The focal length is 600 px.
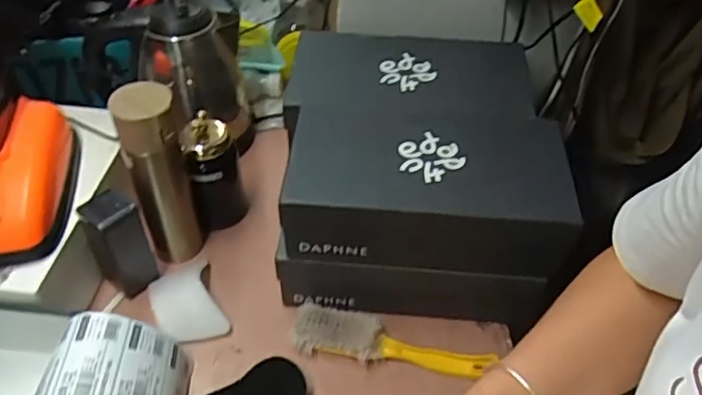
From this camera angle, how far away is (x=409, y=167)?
630mm

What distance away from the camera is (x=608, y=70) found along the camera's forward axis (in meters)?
0.86

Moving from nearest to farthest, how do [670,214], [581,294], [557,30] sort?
[670,214]
[581,294]
[557,30]

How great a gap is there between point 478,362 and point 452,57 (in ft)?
1.24

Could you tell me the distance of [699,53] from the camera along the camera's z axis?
2.786 ft

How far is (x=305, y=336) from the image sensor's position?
67.1 centimetres

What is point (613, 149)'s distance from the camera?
932mm

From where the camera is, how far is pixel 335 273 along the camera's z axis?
26.39 inches

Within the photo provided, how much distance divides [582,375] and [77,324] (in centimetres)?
46.3

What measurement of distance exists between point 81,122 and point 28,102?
3.32 inches

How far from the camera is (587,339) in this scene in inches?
15.82

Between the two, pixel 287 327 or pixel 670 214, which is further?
pixel 287 327

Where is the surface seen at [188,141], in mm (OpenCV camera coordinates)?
(-193, -67, 713)

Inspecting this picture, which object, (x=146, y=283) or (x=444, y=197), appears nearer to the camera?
(x=444, y=197)

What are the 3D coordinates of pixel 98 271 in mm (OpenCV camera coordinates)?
(-307, 89, 730)

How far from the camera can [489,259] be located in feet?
2.07

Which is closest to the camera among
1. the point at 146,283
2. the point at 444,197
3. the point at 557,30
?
the point at 444,197

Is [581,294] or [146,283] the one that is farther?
[146,283]

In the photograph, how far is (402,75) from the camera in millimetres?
753

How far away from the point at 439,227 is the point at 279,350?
0.806ft

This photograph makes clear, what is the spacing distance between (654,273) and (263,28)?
0.81 metres

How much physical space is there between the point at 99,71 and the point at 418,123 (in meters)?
0.41

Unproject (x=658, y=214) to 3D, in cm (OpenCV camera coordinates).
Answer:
(18.6, 1.0, 36.3)
